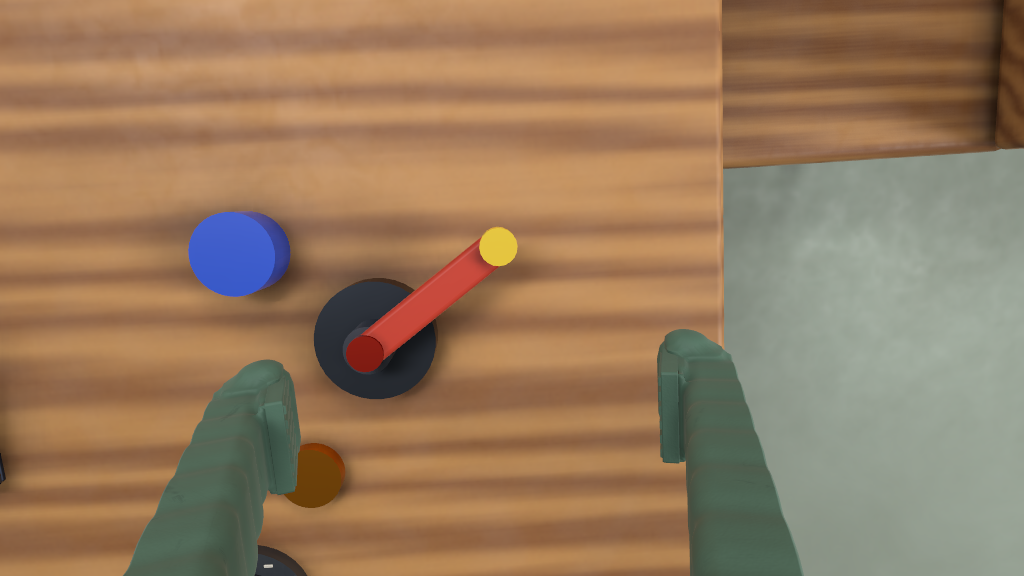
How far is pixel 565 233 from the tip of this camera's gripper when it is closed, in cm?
27.7

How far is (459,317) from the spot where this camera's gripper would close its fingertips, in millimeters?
266

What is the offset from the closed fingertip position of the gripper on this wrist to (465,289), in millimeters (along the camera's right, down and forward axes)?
(-22, -41, 200)

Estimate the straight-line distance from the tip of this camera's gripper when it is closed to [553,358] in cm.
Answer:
27.7

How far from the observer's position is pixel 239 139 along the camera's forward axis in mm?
463

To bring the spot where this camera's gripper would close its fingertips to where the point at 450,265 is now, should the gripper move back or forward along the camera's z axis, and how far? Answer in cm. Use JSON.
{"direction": "forward", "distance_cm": 19.7}

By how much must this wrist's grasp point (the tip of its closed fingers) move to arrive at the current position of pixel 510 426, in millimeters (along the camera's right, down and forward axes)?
(12, 82, 280)

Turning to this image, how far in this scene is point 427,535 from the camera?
52.2 centimetres

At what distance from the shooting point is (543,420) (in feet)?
1.674

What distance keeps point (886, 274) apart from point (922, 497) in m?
0.564

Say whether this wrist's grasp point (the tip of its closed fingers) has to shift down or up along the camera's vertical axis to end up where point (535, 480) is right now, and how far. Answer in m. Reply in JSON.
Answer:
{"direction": "down", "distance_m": 0.133}

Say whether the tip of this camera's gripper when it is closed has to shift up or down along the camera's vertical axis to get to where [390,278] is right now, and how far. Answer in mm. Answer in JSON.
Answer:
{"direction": "up", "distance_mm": 50}

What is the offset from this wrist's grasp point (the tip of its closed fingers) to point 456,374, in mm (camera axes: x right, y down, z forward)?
(-36, 34, 271)

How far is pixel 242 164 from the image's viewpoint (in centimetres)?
46.6

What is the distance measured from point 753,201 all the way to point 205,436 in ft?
4.174

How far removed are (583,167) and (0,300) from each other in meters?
0.499

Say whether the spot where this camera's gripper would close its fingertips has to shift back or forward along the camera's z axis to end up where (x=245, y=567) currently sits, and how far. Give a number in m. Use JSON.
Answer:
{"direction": "back", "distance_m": 0.102}

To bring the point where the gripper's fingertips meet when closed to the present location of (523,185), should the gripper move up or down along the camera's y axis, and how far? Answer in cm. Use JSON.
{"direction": "up", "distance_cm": 12.8}

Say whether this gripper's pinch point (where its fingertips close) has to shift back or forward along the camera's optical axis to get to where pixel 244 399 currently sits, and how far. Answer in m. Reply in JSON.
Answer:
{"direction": "back", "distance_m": 0.034}

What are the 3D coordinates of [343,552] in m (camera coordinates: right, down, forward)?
(-0.154, 0.242, 0.522)
